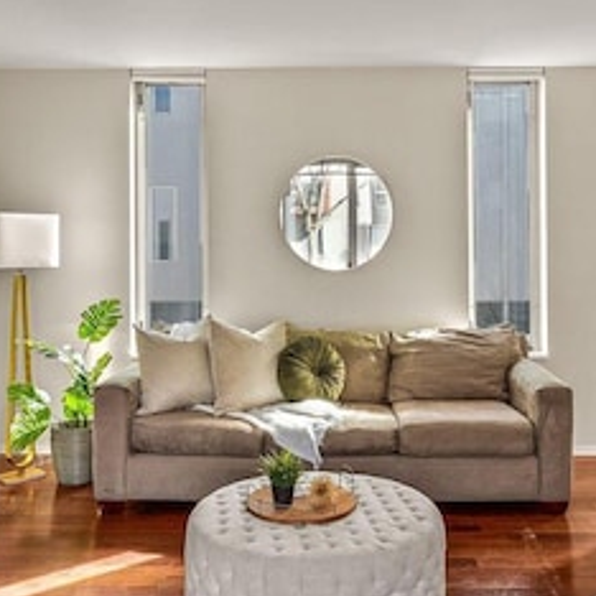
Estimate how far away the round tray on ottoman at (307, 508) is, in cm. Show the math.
Endpoints: (244, 504), (355, 508)
Actual size ≈ 38.8 cm
Size in pixels = √((355 − 244)² + (508 − 504)²) = 111 px
Focal length ≈ 790 px
Distance from the camera = focal length × actual size ÷ size in pixels = 790 × 38.8 ÷ 111 = 276.1 cm
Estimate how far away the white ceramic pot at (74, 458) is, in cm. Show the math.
Endpoints: (71, 422), (72, 488)
Actual size ≈ 36.2 cm
Size in pixels = √((72 − 71)² + (488 − 422)²) = 66 px
Distance from the camera = focal length × actual size ÷ size in pixels = 790 × 36.2 ÷ 66 = 433.3 cm
